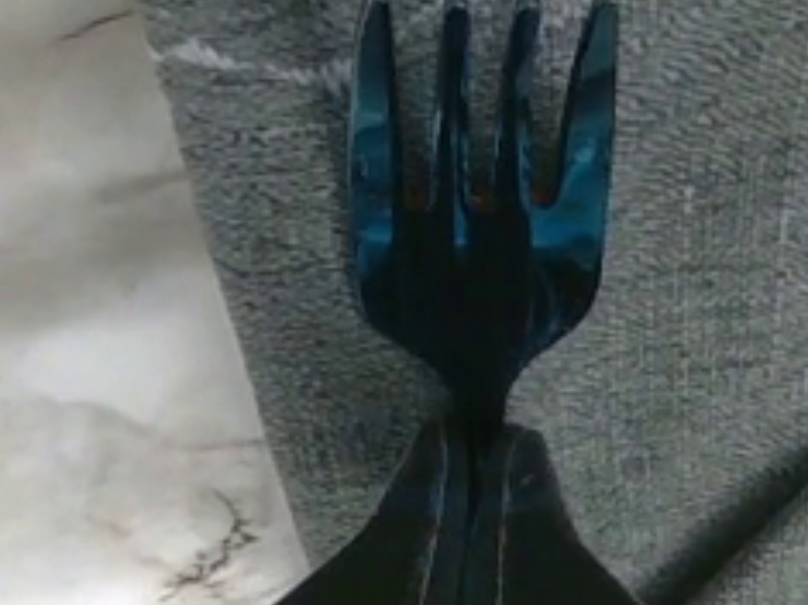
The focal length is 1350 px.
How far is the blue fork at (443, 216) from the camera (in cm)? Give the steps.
Physical size ≈ 2.4 cm
Edge pixels: (353, 213), (607, 222)
Size in the image = √((607 − 353)² + (222 − 213)²) = 254 px
Distance from the camera = focal length × physical size / size in the image = 1350 × 2.4 / 254 = 12.8 cm
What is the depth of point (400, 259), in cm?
12.5
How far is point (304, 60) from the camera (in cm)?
12.4
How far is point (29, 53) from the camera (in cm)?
13.6
